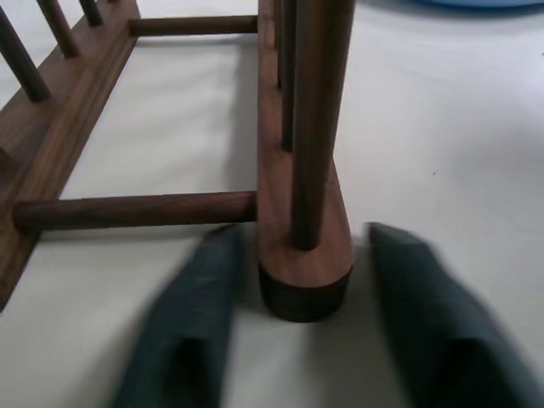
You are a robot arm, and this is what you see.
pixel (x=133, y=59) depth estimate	195 millimeters
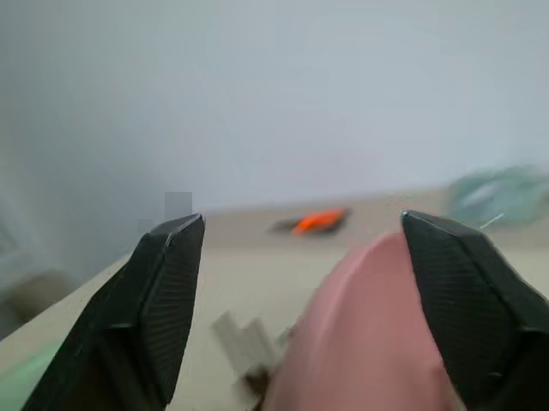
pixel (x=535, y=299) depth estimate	60 millimeters
